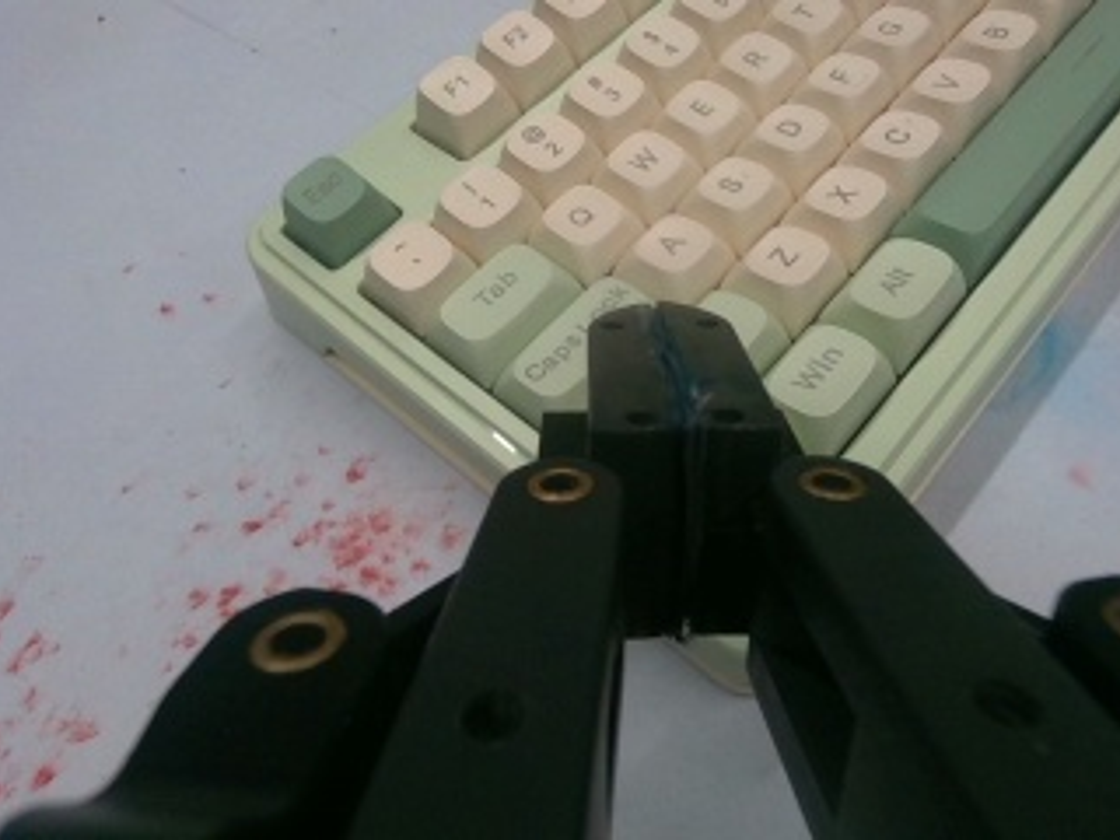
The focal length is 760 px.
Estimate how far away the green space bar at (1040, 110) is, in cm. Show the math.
True span ≈ 1.7 cm
Edge pixels: (1017, 91), (1083, 147)
Span in the image = √((1083 − 1017)² + (147 − 91)²) = 87 px
Distance from the camera = focal length × true span / span in the image = 760 × 1.7 / 87 = 14.9 cm
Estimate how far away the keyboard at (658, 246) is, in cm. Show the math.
True span ≈ 17.2 cm
Edge pixels: (250, 246), (1097, 246)
Span in the image = 1097 − 250 = 847 px
Distance from the camera = focal length × true span / span in the image = 760 × 17.2 / 847 = 15.4 cm
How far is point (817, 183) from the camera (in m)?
0.146
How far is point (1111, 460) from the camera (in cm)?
14.0
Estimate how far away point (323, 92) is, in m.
0.239
